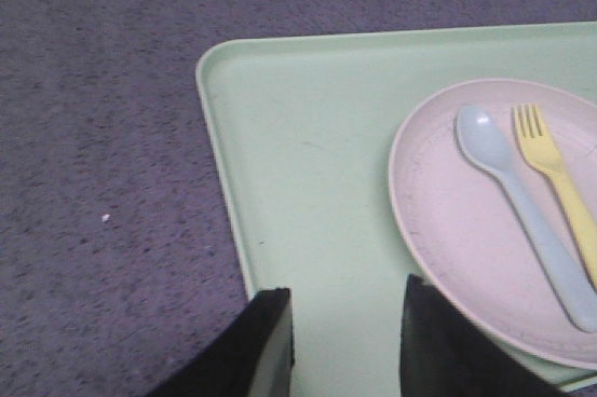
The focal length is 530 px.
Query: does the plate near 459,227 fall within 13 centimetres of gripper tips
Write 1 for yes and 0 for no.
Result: 0
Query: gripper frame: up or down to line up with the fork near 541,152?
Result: Down.
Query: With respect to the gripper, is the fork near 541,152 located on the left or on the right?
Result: Right.
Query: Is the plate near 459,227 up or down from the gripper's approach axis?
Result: Down.
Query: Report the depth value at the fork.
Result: 36.4 centimetres.
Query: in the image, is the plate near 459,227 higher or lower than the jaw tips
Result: Higher.
